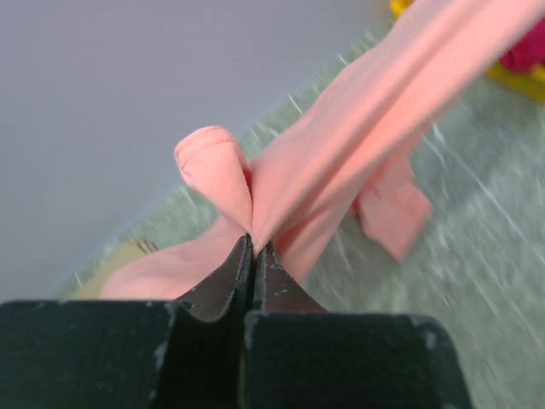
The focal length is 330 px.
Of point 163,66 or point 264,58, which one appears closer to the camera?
point 163,66

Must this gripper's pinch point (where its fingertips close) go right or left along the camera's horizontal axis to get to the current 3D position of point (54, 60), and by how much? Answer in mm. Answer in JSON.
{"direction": "left", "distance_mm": 226}

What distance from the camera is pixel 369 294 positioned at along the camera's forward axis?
48.9cm

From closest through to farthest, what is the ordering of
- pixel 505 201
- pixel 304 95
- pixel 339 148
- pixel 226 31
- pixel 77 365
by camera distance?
1. pixel 77 365
2. pixel 339 148
3. pixel 226 31
4. pixel 505 201
5. pixel 304 95

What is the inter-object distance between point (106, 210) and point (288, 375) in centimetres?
56.9

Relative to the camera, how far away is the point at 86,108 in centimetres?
40.9

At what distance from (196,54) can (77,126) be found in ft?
0.615

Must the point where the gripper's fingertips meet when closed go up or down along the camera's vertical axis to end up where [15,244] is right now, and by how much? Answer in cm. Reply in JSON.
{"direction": "down", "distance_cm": 3.4}

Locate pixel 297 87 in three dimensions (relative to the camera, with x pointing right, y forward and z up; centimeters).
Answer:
(5.4, 68.1, 24.4)

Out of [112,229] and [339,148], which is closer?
[339,148]

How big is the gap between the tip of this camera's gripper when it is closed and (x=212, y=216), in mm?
437

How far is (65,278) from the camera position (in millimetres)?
555

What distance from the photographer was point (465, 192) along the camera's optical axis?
21.28 inches

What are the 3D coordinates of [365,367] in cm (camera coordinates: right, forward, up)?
(0.9, 3.0, -1.5)

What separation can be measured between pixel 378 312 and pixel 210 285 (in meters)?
0.439

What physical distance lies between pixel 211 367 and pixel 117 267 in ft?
1.722

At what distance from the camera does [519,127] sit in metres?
0.584

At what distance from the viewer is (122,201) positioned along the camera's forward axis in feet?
1.789

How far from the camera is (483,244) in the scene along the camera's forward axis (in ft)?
1.644

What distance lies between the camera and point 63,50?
35.4 centimetres

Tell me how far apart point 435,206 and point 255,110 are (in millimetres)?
363

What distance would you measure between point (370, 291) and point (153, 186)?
1.288 feet

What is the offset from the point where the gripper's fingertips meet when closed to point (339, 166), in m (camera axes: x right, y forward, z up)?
(0.036, 0.000, 0.036)

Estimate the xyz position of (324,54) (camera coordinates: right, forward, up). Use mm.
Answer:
(108, 677, 309)

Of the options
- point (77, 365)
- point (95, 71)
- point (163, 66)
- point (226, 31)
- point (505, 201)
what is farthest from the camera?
point (505, 201)

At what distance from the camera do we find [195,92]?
1.677 feet

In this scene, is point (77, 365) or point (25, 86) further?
point (25, 86)
